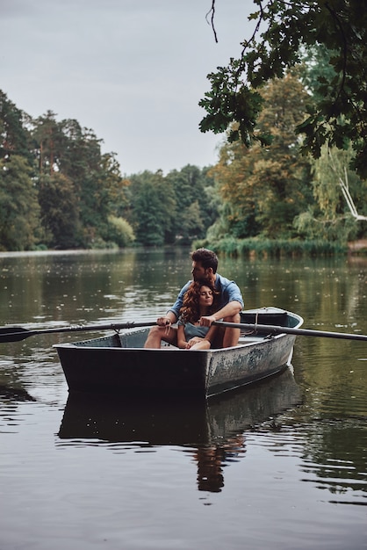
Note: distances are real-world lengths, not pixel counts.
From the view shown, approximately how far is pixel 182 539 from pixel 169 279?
83.2 feet

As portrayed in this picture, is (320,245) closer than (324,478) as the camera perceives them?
No

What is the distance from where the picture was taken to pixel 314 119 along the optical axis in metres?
5.72

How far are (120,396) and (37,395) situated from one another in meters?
0.91

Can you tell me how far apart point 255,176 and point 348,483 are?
48.5 m

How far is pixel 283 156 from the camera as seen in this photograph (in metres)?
52.8

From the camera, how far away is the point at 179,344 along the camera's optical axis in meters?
8.47

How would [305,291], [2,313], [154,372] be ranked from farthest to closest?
[305,291] → [2,313] → [154,372]

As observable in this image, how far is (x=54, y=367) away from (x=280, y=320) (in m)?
2.92

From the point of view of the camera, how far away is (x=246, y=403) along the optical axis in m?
8.16

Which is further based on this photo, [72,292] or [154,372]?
[72,292]

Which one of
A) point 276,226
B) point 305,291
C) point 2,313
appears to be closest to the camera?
point 2,313

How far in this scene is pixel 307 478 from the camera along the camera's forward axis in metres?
5.50

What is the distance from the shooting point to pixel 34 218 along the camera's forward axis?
79.3 metres

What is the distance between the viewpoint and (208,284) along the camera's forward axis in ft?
27.2

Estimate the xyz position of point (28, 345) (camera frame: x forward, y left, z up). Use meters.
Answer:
(12.42, 2.17, -0.99)

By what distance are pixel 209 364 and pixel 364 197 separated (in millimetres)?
34703

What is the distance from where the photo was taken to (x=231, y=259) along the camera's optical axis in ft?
161

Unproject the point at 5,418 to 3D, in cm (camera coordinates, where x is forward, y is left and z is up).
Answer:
(742, 149, -120)

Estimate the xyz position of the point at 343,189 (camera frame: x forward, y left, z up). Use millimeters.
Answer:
(39469, -7125, 3806)

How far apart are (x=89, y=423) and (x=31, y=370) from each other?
298cm

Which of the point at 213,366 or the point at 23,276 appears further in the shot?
the point at 23,276

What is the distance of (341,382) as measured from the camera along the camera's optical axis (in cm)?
905
